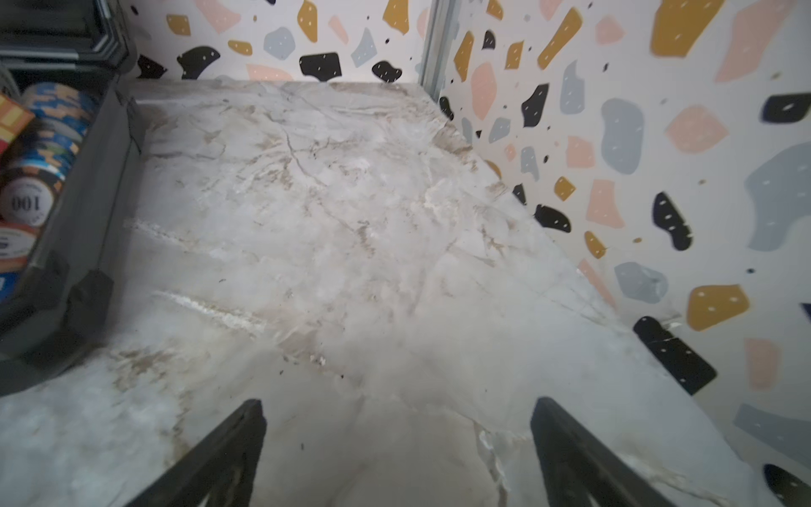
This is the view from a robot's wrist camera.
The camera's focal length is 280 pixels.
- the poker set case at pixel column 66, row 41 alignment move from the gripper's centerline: 9.8 inches to the left, 4.9 inches up.
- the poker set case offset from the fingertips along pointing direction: 7.4 inches.
